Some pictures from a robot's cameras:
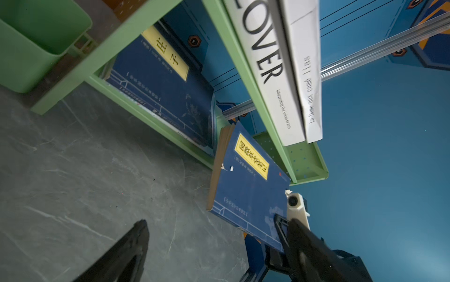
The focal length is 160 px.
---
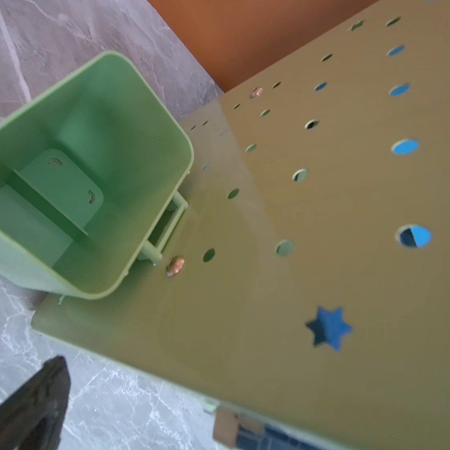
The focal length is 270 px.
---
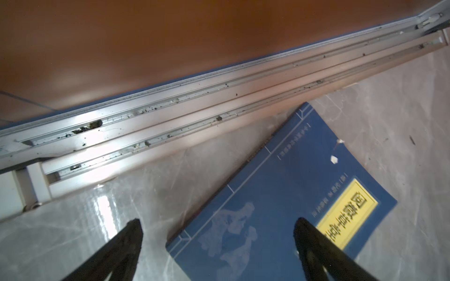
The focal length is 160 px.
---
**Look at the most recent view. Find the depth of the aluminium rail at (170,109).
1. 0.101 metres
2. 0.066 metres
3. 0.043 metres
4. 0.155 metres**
4

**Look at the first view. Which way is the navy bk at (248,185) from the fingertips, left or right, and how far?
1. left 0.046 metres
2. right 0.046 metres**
2

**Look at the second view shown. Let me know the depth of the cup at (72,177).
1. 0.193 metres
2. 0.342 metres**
1

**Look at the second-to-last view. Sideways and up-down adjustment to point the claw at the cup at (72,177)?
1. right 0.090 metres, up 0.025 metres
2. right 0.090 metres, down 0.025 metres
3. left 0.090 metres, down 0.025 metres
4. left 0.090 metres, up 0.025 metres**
4

